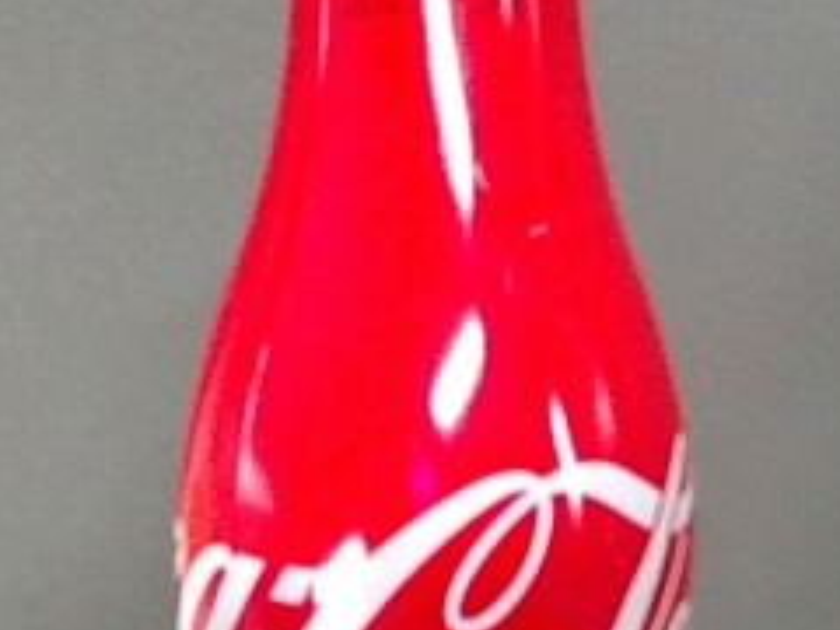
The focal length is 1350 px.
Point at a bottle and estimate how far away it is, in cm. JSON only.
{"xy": [439, 477], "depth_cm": 10.7}
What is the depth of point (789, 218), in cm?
30.5
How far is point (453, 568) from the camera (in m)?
0.107
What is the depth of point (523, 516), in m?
0.108
